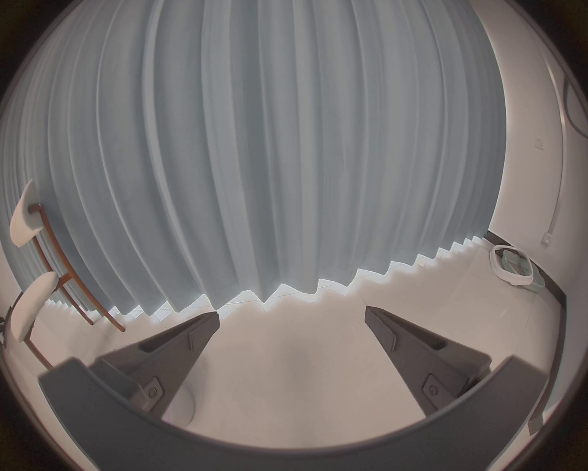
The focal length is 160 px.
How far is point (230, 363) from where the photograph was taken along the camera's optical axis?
43.7cm

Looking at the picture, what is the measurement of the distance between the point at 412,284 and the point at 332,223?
0.549 m

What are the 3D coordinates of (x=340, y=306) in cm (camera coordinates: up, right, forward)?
(-29.8, 19.9, 62.5)

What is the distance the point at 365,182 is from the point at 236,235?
1.546 ft

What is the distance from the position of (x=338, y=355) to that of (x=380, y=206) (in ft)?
1.861

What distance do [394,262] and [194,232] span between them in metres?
0.969

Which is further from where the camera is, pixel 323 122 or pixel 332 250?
pixel 332 250

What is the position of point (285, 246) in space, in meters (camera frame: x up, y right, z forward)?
(-0.040, -0.032, 0.607)

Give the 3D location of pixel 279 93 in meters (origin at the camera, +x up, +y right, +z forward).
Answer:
(0.397, -0.039, 0.346)

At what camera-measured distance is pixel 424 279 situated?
676mm

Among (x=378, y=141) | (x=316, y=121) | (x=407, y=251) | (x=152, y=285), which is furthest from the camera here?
(x=407, y=251)

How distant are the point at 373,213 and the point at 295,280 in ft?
1.383

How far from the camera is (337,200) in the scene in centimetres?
53.2

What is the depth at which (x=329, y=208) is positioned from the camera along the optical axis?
0.543m

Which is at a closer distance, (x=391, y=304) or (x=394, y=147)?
(x=394, y=147)

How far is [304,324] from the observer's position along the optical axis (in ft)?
1.868

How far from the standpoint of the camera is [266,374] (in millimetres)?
409

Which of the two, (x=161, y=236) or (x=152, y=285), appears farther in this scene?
(x=152, y=285)

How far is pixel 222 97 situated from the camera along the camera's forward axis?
30.9cm

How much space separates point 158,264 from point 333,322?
2.321ft

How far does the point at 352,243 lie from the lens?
1.940 feet

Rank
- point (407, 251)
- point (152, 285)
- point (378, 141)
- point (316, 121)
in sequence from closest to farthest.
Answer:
point (316, 121)
point (378, 141)
point (152, 285)
point (407, 251)

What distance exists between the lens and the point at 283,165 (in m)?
0.452
